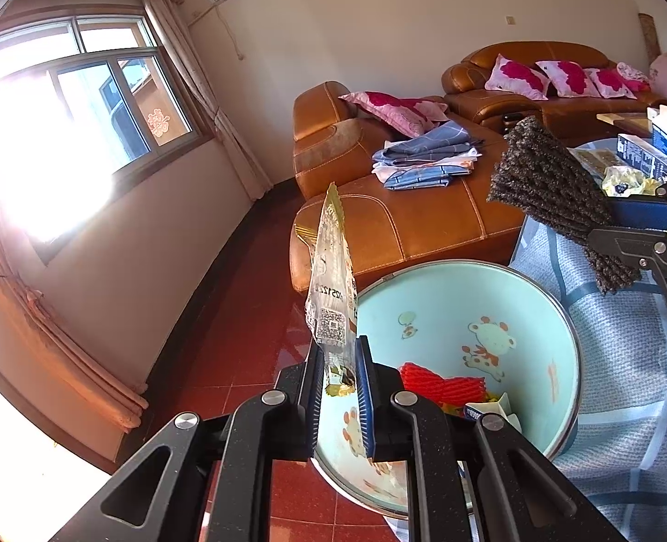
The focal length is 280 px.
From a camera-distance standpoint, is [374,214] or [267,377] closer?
[374,214]

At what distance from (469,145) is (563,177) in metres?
0.930

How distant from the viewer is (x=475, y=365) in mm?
311

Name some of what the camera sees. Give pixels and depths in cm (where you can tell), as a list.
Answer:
- clear snack wrapper [331,294]
- dark grey foam net sleeve [545,179]
- pale blue basin [564,322]: 15.2 cm

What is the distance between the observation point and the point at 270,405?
0.236 ft

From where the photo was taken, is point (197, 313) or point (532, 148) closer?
point (532, 148)

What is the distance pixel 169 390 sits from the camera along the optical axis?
1.143 metres

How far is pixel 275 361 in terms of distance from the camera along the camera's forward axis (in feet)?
3.611

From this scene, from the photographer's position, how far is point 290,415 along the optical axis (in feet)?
0.245

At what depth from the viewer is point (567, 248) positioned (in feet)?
0.609

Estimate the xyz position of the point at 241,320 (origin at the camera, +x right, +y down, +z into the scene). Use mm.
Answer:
(-476, 256, 1404)

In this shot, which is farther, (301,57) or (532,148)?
(301,57)

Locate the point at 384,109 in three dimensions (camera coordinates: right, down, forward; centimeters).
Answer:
(24.8, -79.7, 122.6)

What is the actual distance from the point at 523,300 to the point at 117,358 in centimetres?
141.8

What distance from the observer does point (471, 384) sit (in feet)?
0.957

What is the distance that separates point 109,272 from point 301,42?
227.3 centimetres

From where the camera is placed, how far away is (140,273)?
1.243 metres

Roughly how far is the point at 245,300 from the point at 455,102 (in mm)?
1990
